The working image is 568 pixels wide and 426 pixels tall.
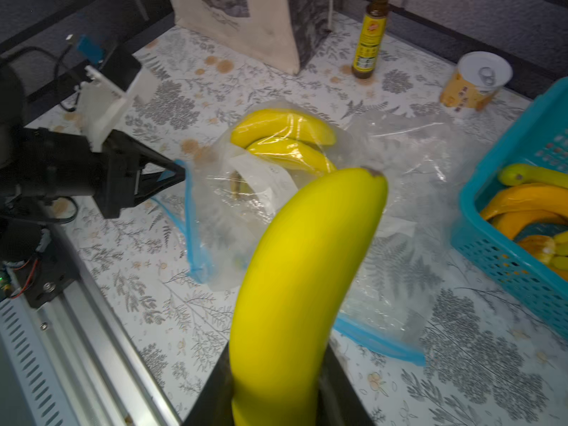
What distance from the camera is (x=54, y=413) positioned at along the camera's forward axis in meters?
0.27

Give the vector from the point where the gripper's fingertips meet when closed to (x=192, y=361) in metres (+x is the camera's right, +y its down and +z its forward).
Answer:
(-0.112, 0.124, 0.199)

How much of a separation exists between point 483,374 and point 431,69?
48.4cm

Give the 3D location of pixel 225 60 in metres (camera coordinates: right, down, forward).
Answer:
(-0.127, -0.308, 0.514)

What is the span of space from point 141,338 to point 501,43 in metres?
0.75

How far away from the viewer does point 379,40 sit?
42.5 centimetres

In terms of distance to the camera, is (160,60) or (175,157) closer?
(175,157)

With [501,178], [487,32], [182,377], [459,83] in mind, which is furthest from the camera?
[487,32]

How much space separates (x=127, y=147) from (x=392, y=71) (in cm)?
49.1

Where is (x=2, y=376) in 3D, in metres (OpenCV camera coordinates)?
(-0.366, 0.197, 0.290)

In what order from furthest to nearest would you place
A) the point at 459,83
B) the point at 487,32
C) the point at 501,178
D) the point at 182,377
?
the point at 487,32, the point at 459,83, the point at 501,178, the point at 182,377

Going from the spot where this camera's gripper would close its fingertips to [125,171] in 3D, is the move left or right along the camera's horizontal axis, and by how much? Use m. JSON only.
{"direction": "left", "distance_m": 0.151}

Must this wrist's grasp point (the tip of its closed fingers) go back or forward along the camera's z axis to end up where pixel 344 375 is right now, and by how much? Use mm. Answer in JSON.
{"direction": "back", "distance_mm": 21}

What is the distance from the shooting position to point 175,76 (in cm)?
49.8

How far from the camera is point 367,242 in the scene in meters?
0.07

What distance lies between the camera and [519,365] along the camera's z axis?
0.953 ft

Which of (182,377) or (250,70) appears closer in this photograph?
(182,377)

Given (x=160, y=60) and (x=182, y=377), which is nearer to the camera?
(x=182, y=377)

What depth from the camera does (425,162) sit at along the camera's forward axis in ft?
1.31

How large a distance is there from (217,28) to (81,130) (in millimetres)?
416

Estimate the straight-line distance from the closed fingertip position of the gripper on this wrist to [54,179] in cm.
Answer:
23.7

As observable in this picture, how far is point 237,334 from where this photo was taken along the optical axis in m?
0.07

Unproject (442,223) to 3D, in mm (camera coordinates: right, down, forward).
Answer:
(230, 14, 360)

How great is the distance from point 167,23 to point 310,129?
0.51 meters

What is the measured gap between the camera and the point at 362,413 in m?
0.06

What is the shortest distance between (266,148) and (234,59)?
0.980 feet

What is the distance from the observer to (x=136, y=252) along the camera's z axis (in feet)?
1.15
